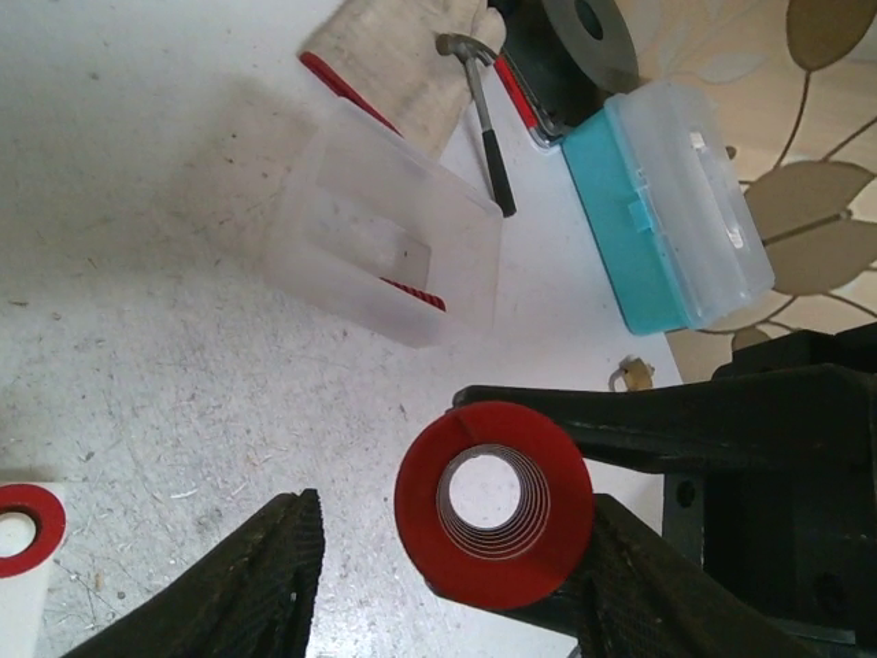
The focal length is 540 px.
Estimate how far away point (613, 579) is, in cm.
7.7
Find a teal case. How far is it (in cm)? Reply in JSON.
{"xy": [672, 206], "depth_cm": 55.0}
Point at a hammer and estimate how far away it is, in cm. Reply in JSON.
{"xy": [480, 110], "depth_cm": 49.7}
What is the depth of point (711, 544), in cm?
11.0
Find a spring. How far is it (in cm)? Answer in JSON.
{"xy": [493, 505], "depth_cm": 41.2}
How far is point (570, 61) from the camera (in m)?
0.568
